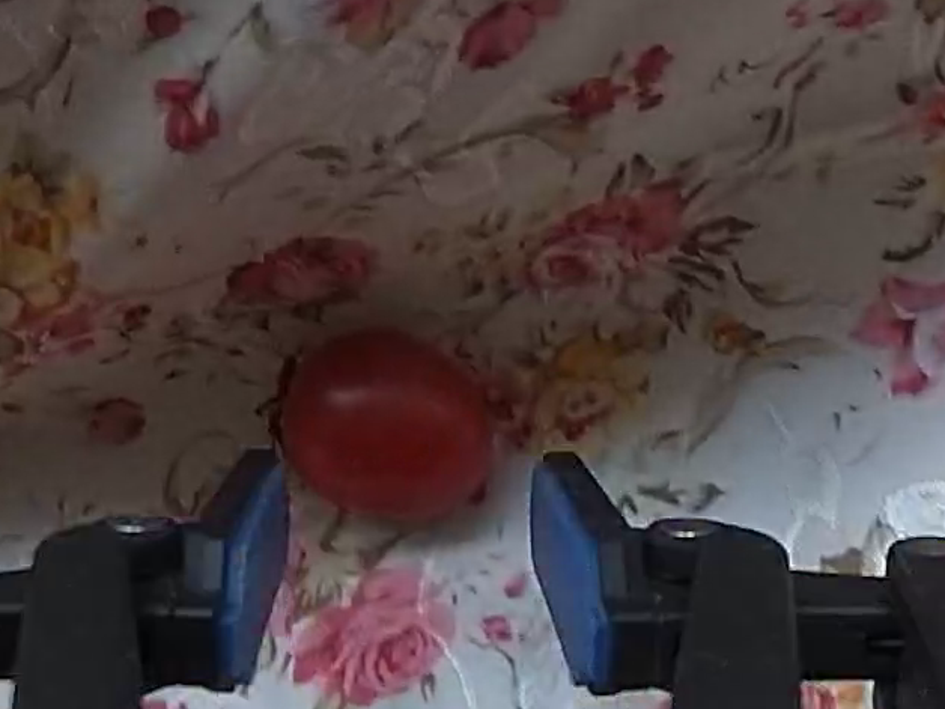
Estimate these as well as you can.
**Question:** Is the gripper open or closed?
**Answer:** Open.

**Question:** Tell me if the lone red tomato seen at (x=388, y=444) would slide into a 3cm opening without touching the sides. True or false?
**Answer:** False.

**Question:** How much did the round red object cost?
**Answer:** Can't tell from the photo.

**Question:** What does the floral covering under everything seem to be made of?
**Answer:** It looks like a thin, slightly shiny sheet of plastic or coated fabric.

